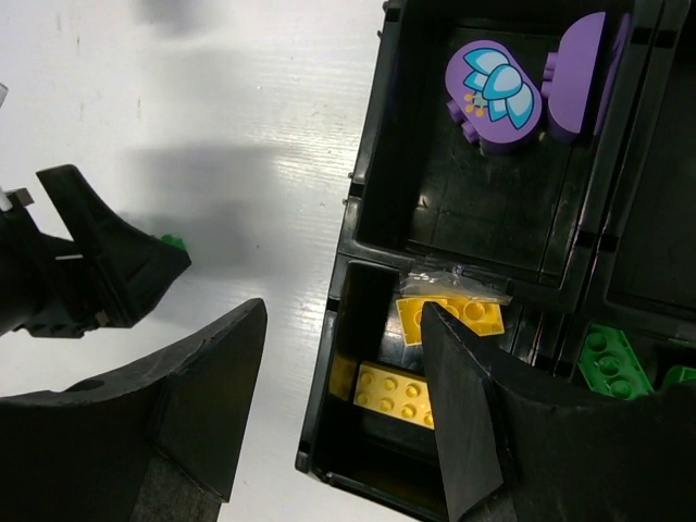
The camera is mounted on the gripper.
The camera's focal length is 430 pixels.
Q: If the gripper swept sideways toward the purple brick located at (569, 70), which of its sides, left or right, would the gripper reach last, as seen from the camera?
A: right
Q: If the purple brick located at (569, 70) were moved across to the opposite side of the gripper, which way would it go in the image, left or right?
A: left
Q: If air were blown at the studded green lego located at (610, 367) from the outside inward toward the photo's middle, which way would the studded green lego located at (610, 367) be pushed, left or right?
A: left
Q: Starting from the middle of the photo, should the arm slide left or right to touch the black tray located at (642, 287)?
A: right
